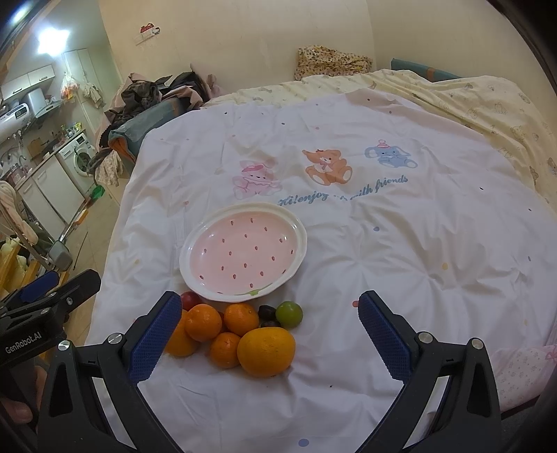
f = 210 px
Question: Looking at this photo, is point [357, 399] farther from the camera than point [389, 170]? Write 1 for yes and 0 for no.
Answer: 0

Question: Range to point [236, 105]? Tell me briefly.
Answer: Approximately 31.8in.

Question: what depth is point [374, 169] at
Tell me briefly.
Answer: Estimated at 15.3in.

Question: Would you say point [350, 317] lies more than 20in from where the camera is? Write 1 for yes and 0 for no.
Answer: 0

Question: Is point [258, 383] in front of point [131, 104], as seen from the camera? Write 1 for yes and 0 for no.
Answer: 1

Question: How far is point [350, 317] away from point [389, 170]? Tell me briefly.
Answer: 12.2in or so.

